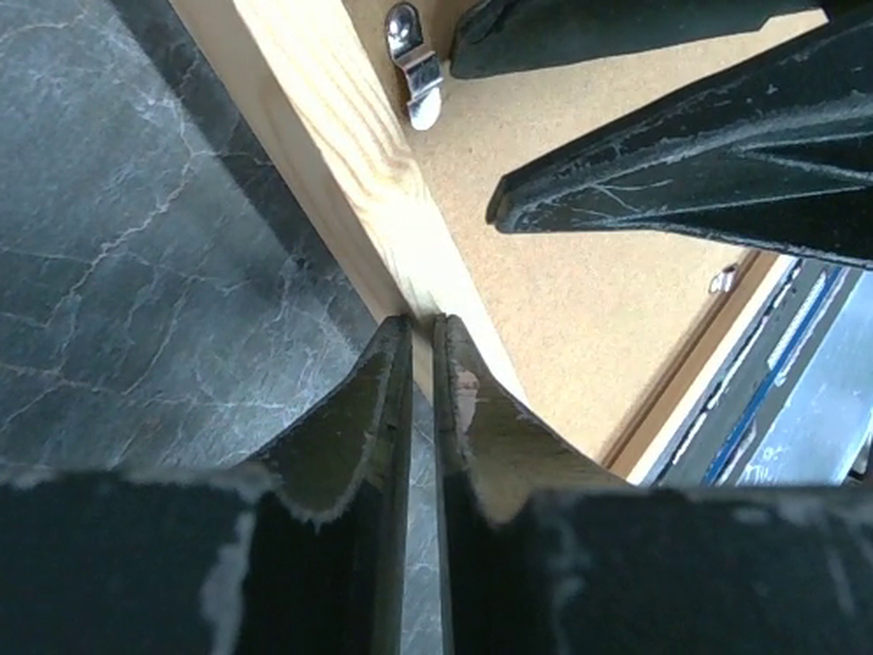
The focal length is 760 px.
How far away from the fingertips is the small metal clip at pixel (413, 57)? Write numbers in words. Five centimetres
